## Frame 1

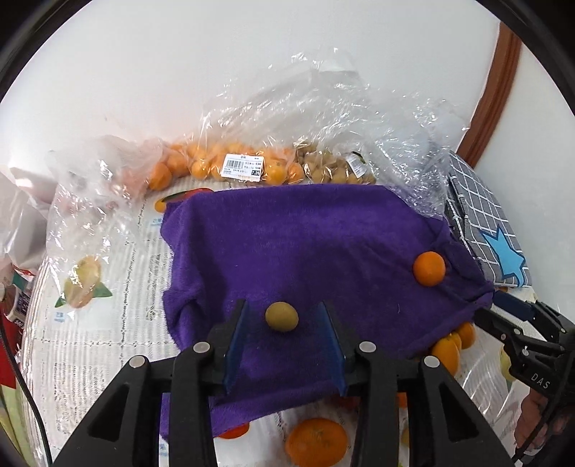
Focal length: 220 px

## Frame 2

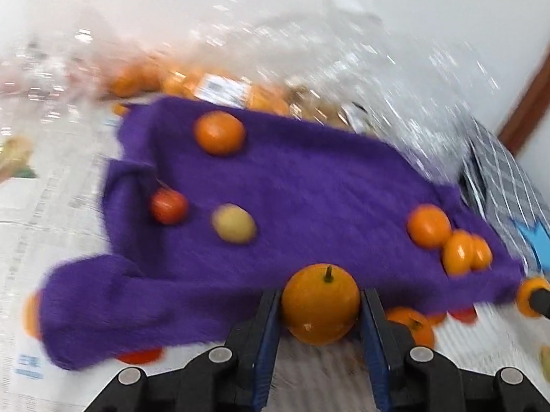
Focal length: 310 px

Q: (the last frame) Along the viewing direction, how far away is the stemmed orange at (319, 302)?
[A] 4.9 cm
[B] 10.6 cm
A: [B] 10.6 cm
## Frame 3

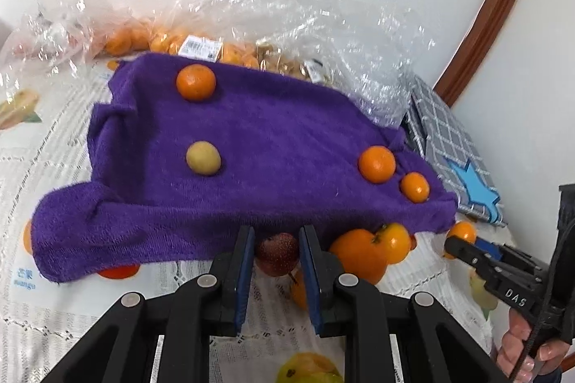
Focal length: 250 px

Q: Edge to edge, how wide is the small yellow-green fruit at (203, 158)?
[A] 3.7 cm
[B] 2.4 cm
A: [B] 2.4 cm
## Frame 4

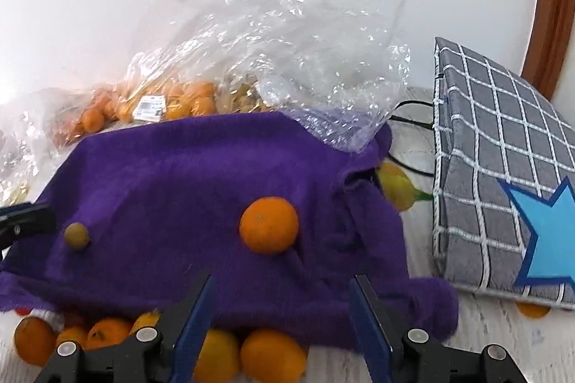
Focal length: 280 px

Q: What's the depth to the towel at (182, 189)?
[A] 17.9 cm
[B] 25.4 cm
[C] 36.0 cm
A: [B] 25.4 cm
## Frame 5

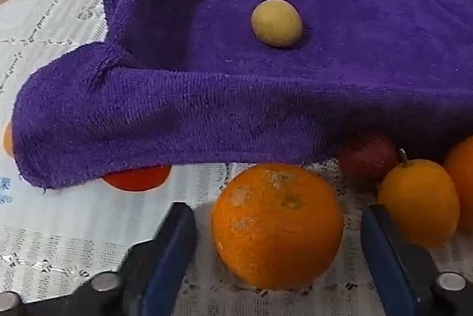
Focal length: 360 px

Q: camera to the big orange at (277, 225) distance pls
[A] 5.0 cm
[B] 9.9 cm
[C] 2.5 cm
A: [B] 9.9 cm
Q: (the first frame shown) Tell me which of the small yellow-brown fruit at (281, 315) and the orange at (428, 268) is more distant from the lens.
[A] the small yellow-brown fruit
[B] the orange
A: [B] the orange
